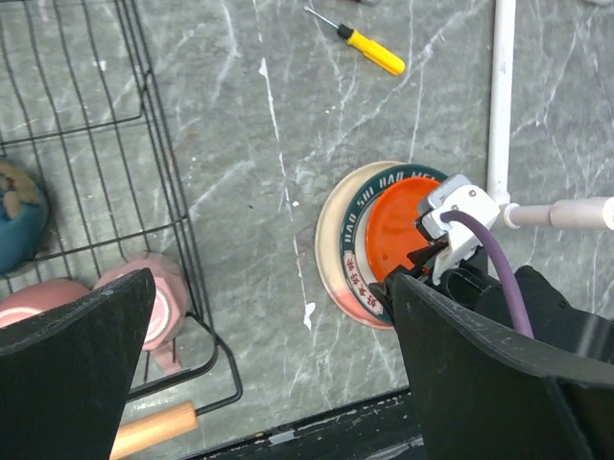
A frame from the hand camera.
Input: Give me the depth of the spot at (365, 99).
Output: 0.530 meters
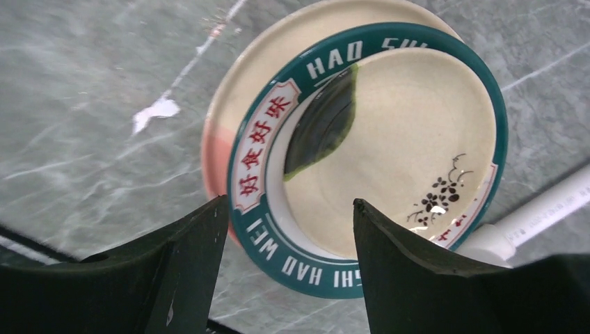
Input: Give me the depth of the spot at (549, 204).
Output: 0.265 meters
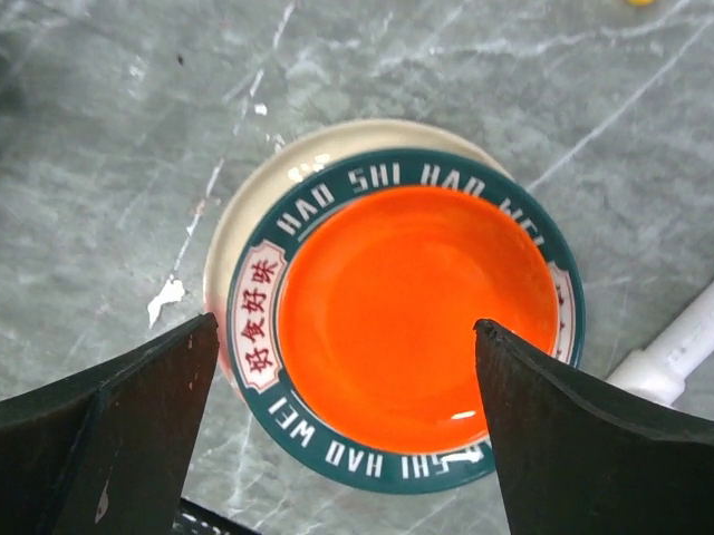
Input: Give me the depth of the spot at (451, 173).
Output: 0.260 meters
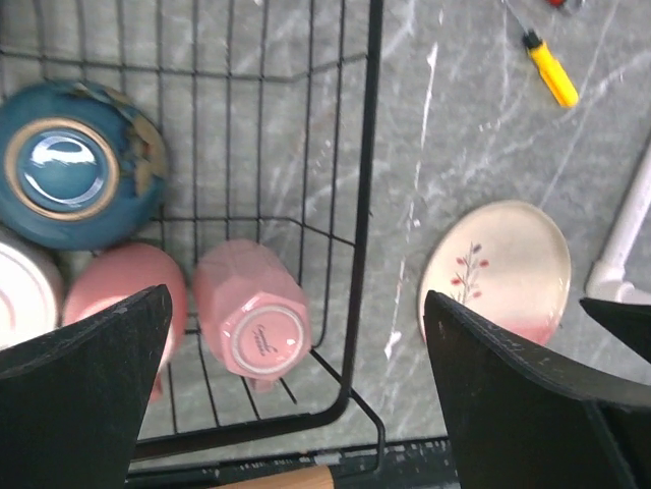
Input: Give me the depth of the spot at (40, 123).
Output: 0.251 meters
